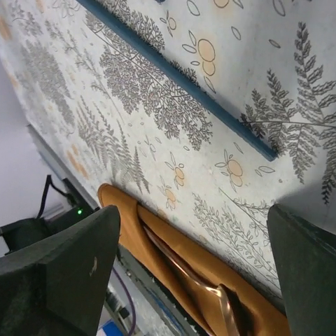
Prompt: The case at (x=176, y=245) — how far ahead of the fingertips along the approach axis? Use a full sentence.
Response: The gripper's remaining advance to be level with the case at (x=176, y=245) is 3.4 cm.

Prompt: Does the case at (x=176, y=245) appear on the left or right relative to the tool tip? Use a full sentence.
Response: Relative to the end effector, the case at (x=176, y=245) falls on the left.

